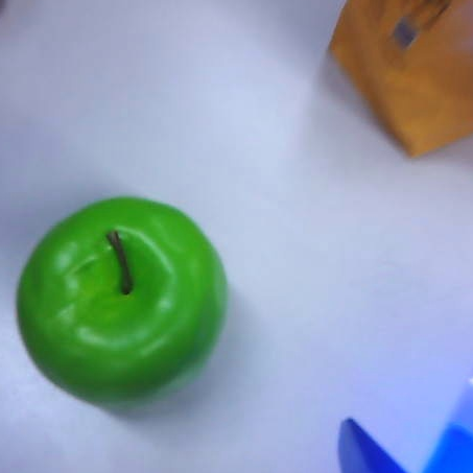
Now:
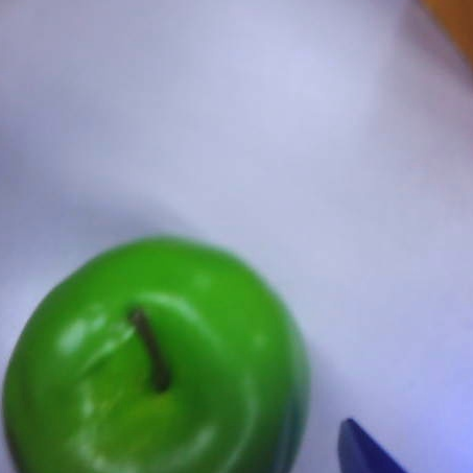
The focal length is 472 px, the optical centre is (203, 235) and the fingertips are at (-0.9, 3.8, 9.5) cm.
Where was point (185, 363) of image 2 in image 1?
[143, 271]
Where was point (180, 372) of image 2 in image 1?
[139, 278]
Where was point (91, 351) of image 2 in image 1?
[81, 258]
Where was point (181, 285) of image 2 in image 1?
[142, 223]
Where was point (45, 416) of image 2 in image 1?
[48, 296]
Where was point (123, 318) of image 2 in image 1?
[104, 239]
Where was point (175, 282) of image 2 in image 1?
[139, 221]
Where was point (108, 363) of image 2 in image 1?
[91, 267]
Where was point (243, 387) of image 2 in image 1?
[180, 290]
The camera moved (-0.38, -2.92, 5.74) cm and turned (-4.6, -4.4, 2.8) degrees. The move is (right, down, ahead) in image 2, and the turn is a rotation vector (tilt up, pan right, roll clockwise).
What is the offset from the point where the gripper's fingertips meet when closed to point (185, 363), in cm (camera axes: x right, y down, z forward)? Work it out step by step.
In image 1: (143, 271)
Lens distortion: small
Without the rotation = (143, 271) rotated by (4.6, 4.4, -2.8) degrees = (181, 235)
Disparity in y = 235 - 363 = -128 px
Pixels from centre = 235 - 235 = 0 px
Depth = (focal length * move down - pixels from centre * move ahead) / disparity = (472 * (-2.92) - 0 * 5.74) / (-128) = (-1378.24 - 0) / (-128) = -1378.24 / (-128) = 10.8 cm
Right of the camera = (x - centre x) * depth / focal length = (185 - 203) * 10.8 / 472 = -0.4 cm
Down from the camera = (y - centre y) * depth / focal length = (363 - 235) * 10.8 / 472 = 2.9 cm
Offset = (right, down, depth) - fingertips = (-0.4, 2.9, 10.8) - (-0.9, 3.8, 9.5) = (0.5, -0.9, 1.3) cm
If I closed now, would that point be between the fingertips? no
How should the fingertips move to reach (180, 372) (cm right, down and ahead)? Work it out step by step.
In image 1: (139, 278)
Lens distortion: small
Without the rotation = (139, 278) rotated by (4.6, 4.4, -2.8) degrees = (177, 242)
Disparity in y = 242 - 372 = -130 px
Pixels from centre = 242 - 235 = 7 px
Depth = (focal length * move down - pixels from centre * move ahead) / disparity = (472 * (-2.92) - 7 * 5.74) / (-130) = (-1378.24 - 40.18) / (-130) = -1418.42 / (-130) = 10.9 cm
Right of the camera = (x - centre x) * depth / focal length = (180 - 203) * 10.9 / 472 = -0.5 cm
Down from the camera = (y - centre y) * depth / focal length = (372 - 235) * 10.9 / 472 = 3.2 cm
Offset = (right, down, depth) - fingertips = (-0.5, 3.2, 10.9) - (-0.9, 3.8, 9.5) = (0.4, -0.6, 1.4) cm
If I closed now, would that point be between the fingertips? no
